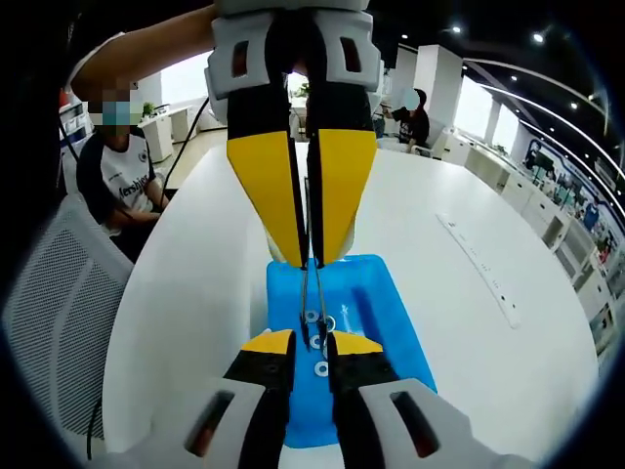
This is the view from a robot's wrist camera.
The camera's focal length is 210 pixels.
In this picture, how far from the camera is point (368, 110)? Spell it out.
sixty-four millimetres
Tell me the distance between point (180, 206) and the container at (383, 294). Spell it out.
three hundred eighty-four millimetres
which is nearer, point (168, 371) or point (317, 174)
point (317, 174)
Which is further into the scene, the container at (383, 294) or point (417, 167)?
point (417, 167)
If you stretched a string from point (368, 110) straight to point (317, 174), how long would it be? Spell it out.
thirty-two millimetres
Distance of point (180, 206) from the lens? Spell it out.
three hundred forty-two millimetres
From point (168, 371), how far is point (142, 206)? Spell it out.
seven hundred seventy-two millimetres
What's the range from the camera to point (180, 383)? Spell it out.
one hundred thirty-two millimetres
